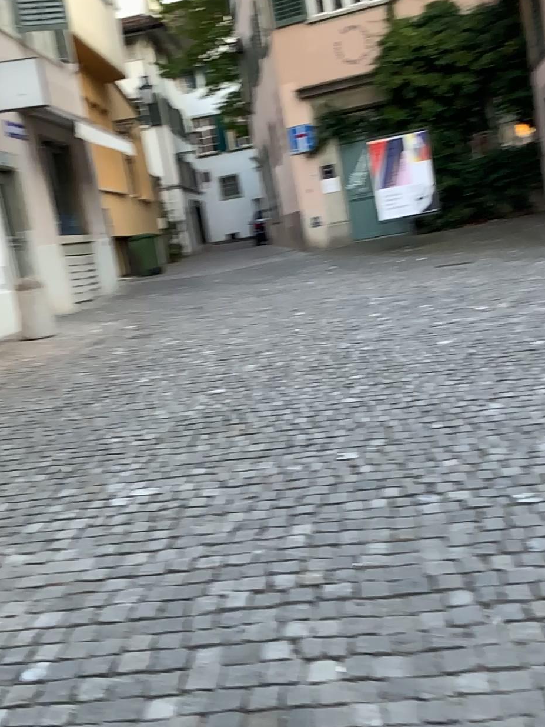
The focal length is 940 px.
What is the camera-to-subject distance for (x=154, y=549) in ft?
11.7

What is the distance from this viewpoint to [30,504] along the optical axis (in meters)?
4.32

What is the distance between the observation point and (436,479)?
3.94 metres

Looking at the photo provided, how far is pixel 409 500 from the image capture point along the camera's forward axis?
12.2 ft

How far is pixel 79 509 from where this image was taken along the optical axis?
417 cm

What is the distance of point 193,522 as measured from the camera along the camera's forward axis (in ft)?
12.5

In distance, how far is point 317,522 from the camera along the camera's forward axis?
143 inches

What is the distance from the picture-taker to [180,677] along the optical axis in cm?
260

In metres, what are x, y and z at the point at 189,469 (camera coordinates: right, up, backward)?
(-0.40, -0.52, -4.58)

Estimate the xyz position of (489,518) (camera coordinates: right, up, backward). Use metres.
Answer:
(0.79, -0.56, -3.41)

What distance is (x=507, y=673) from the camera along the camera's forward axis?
2384 millimetres
